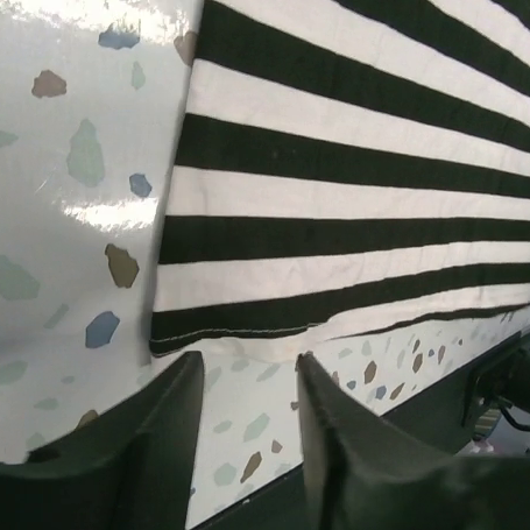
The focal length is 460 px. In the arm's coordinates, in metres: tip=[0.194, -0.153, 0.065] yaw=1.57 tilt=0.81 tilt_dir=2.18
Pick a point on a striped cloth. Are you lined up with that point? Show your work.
Striped cloth: pixel (366, 181)
Where the gripper would land if it went straight down: (162, 299)
Offset right in the picture: about 0.128 m
Offset up in the picture: about 0.033 m
Picture right, in the arm's axes = (cos(yaw), sin(yaw)) = (cos(1.57), sin(1.57)) = (0.001, 1.000)
Picture up, in the arm's axes = (-sin(yaw), cos(yaw)) = (-1.000, 0.001)
Move = offset right * picture right + offset up * picture up = 0.128 * (0.001, 1.000) + 0.033 * (-1.000, 0.001) = (-0.033, 0.128) m
New position = tip + move = (0.194, -0.153) + (-0.033, 0.128) = (0.161, -0.025) m
Distance to move = sqrt((-0.033)^2 + 0.128^2) = 0.132 m
Lined up (within 0.02 m)? 0.132 >= 0.02, so no
